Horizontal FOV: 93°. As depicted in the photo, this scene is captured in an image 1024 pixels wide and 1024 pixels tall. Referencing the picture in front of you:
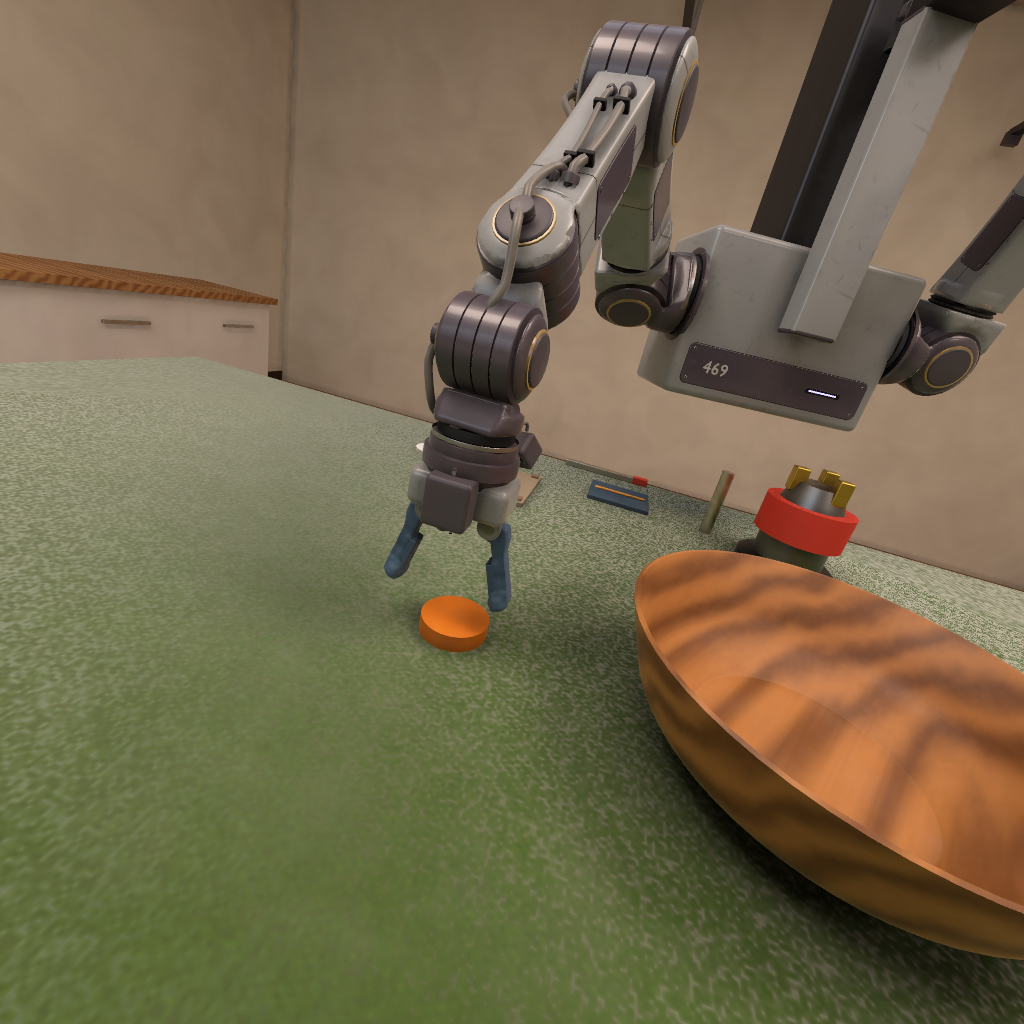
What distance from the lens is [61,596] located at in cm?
34.0

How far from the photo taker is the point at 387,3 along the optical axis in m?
3.209

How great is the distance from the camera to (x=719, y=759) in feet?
0.800

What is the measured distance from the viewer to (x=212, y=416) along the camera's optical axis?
74.9 centimetres

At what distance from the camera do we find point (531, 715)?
1.095 feet

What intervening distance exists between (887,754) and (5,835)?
1.728 feet

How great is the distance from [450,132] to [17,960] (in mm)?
4245

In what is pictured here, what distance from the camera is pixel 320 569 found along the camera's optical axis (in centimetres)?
43.8

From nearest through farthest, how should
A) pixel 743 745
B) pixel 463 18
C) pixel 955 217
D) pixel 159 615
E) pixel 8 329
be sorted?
pixel 743 745 → pixel 159 615 → pixel 8 329 → pixel 955 217 → pixel 463 18

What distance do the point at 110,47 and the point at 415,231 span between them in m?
1.776

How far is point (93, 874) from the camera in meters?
0.202

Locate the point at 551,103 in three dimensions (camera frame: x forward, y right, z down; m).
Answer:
(3.164, 0.258, -2.665)

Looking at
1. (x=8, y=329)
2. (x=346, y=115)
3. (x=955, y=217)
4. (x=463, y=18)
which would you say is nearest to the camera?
(x=8, y=329)

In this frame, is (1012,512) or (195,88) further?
(1012,512)

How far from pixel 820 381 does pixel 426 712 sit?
0.677 metres

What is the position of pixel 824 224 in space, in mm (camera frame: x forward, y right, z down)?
(582, 375, -345)

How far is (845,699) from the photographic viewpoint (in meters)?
0.406

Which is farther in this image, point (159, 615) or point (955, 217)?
point (955, 217)

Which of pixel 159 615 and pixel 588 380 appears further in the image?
pixel 588 380

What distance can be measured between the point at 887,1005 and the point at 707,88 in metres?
4.034

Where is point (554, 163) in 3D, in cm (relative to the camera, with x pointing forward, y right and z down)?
(31.4, 2.8, -22.6)

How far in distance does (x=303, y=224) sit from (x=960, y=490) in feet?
16.983

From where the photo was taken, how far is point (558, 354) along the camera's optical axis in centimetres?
366.2
